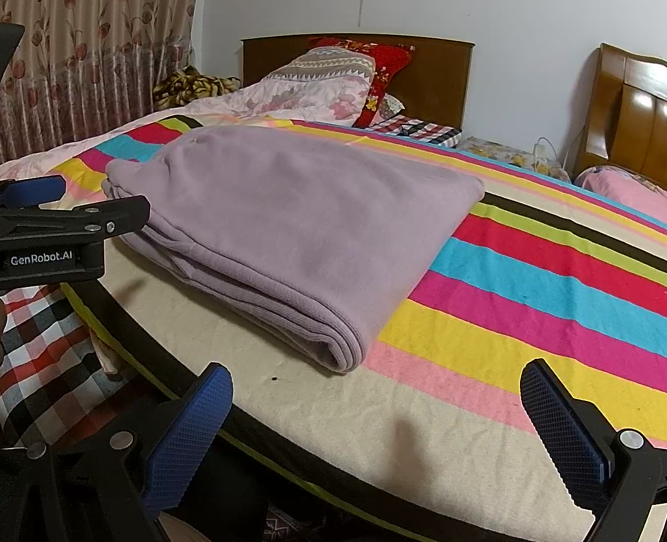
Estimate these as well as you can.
how far away is point column 527, row 533 from the camera in this shot
Roughly is fine. Don't use digits.
Answer: eleven centimetres
how far away is the blanket at column 574, row 283 from the camera in this shot
Roughly is fine. Don't use digits.
Answer: twenty-six centimetres
how far away is point column 605, row 366 from the camera in this shot
Roughly is fine. Don't use digits.
Answer: eighteen centimetres
how far away is point column 564, row 226 from the camera in this shot
Roughly is fine. Don't use digits.
Answer: thirty-five centimetres
how far away is the pants at column 296, row 227 from the camera in this shot
Roughly is fine. Don't use digits.
Answer: twenty-three centimetres
how far away is point column 476, row 522 from the camera in this shot
Roughly is fine. Don't use digits.
Answer: twelve centimetres
Give an estimate of the distance between the blanket at column 574, row 283 and point column 159, row 21. Roughly is fine. Don't use digits.
Answer: two hundred sixty-three centimetres
